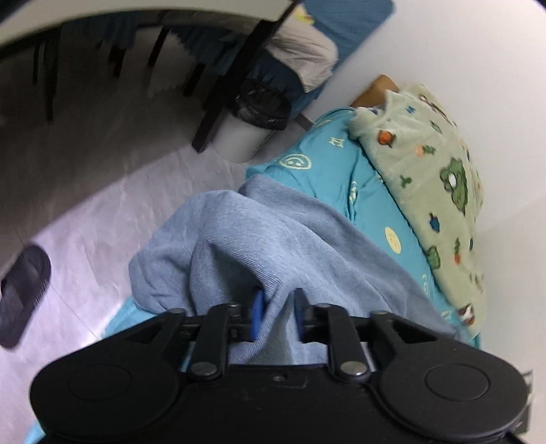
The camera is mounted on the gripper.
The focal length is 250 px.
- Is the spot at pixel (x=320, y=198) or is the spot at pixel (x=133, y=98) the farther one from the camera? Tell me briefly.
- Probably the spot at pixel (x=133, y=98).
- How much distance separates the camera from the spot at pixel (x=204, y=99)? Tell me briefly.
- 101.4 centimeters.
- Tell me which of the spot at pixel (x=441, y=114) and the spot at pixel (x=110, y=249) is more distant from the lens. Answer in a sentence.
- The spot at pixel (x=441, y=114) is further.
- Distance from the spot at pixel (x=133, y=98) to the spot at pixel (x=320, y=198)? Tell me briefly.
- approx 88.9 centimeters
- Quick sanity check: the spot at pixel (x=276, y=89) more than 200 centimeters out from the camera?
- No
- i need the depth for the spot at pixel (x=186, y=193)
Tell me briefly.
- Roughly 77.9 centimeters from the viewpoint.
